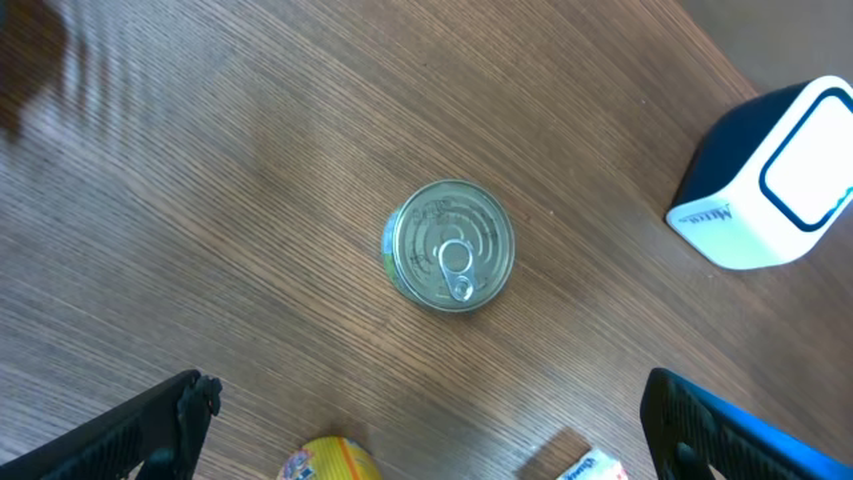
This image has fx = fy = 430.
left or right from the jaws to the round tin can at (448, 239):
Right.
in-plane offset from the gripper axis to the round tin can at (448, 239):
0.5 inches right, 1.4 inches down.
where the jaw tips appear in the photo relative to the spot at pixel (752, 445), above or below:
Above.
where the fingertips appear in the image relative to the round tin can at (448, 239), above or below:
Below.
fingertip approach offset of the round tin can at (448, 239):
6.0 inches.
